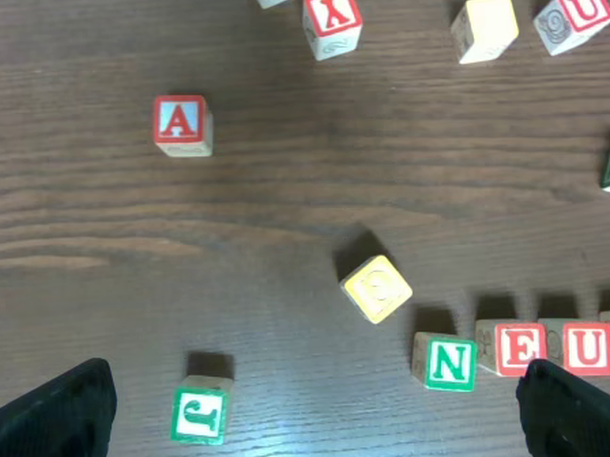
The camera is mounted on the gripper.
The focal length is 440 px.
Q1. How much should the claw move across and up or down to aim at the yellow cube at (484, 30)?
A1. Right by 109 mm / up by 62 mm.

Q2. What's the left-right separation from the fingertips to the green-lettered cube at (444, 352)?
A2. Right by 77 mm.

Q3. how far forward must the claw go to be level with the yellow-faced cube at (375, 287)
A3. Around 148 mm.

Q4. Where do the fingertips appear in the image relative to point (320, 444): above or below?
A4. Above.

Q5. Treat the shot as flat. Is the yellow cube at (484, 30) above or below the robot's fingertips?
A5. Above.

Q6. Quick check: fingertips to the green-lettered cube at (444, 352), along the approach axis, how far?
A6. Around 130 mm.

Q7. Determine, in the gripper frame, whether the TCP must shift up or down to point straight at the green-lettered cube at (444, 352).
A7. Down.

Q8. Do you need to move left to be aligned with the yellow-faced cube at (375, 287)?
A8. No.

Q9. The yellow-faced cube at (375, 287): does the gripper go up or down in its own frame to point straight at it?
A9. Down.

